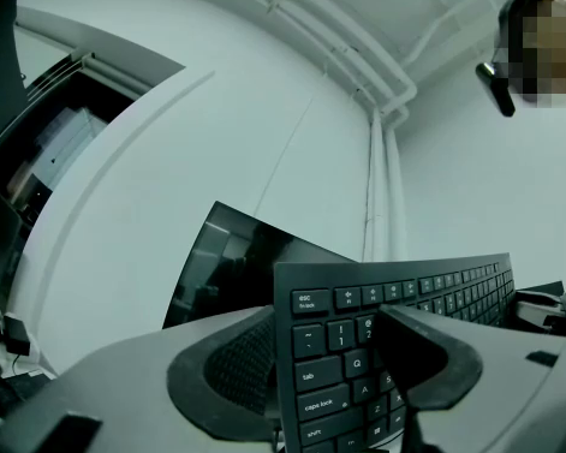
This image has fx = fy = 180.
> The spot at (406,174) or the spot at (268,214): which one is nearer the camera?
spot at (268,214)
> The spot at (268,214) and the spot at (283,251): distance in cm?
29.5
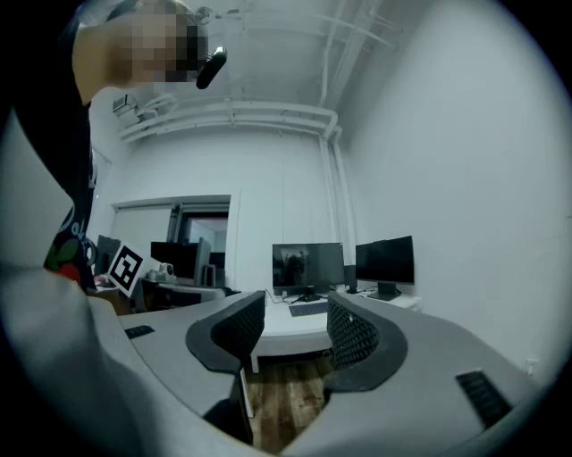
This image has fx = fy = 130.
> The spot at (284,130) or the spot at (351,237): which one is nearer the camera?
spot at (351,237)
> The spot at (303,161) and the spot at (351,237): distance in cm?
112.7
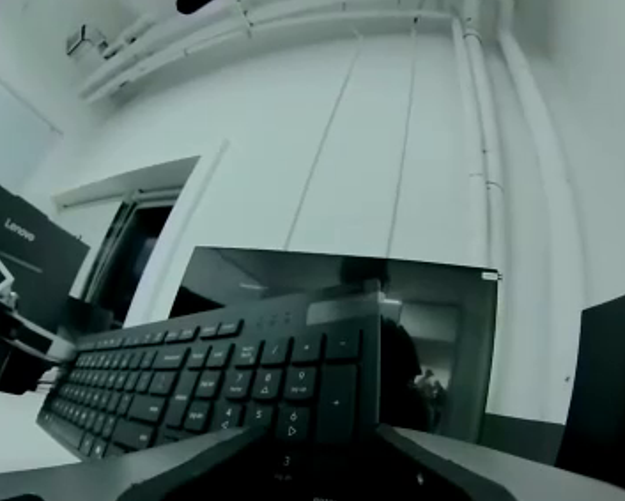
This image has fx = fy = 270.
> The spot at (486,277) or the spot at (197,303): which one is nearer the camera?
spot at (486,277)
> The spot at (87,167) and the spot at (498,225): distance in cm?
272.3
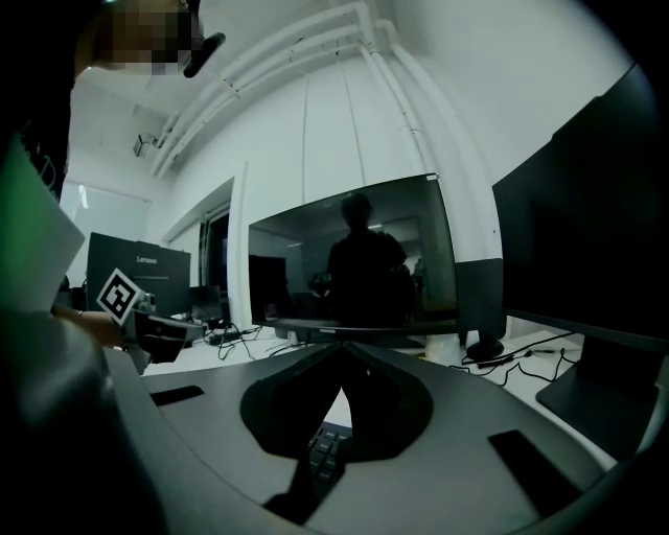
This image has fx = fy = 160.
> The spot at (213,294) or the spot at (393,235): which one is nearer the camera?
spot at (393,235)
> The spot at (213,148) and the spot at (343,136): distance in cm?
156.7
